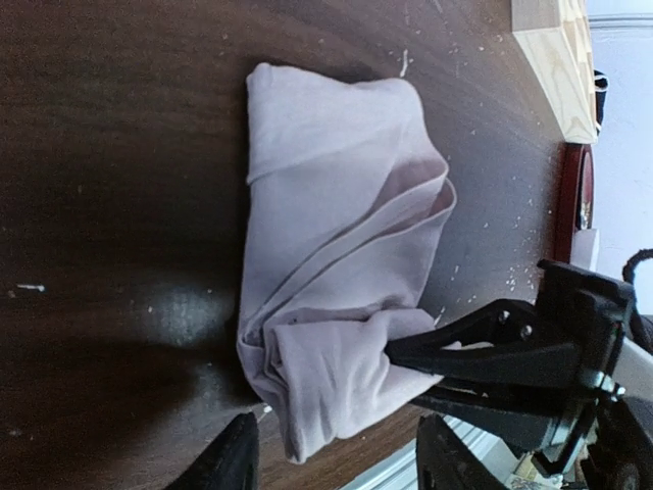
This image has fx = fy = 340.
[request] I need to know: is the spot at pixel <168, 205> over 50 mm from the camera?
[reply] yes
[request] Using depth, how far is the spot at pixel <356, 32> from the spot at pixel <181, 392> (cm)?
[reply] 15.5 cm
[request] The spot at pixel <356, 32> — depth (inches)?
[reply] 4.9 in
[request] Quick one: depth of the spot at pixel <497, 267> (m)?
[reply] 0.267 m
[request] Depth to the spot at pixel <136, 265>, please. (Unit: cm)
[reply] 8.6 cm
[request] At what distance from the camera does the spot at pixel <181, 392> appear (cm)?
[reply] 10.0 cm
